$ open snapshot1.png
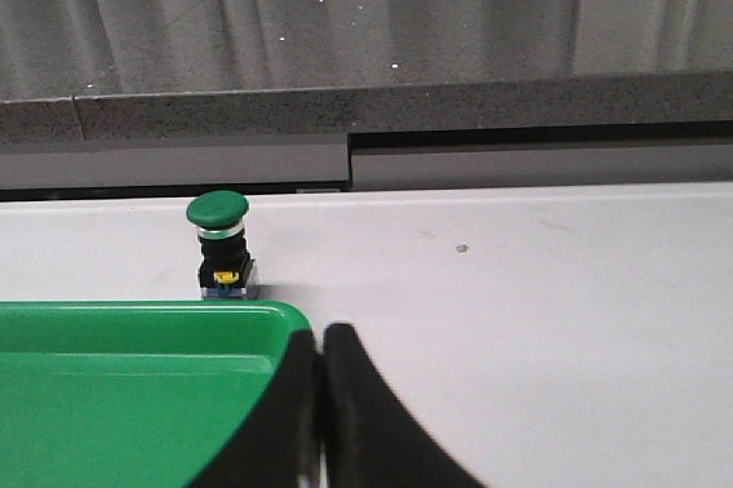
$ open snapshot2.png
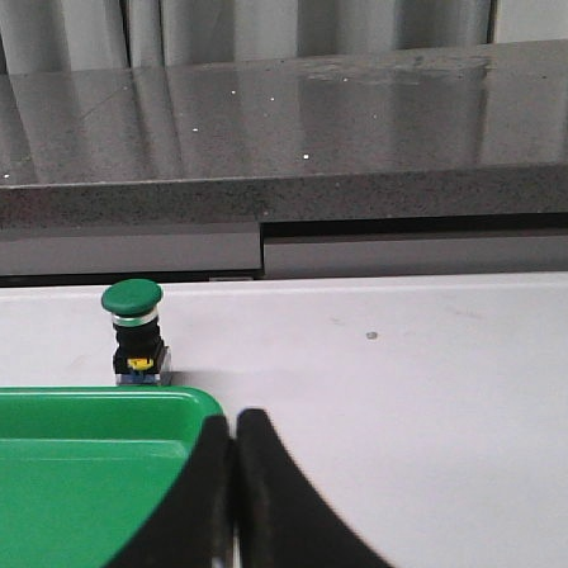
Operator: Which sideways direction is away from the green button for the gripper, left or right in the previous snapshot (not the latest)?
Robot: right
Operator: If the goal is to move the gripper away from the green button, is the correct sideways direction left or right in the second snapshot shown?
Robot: right
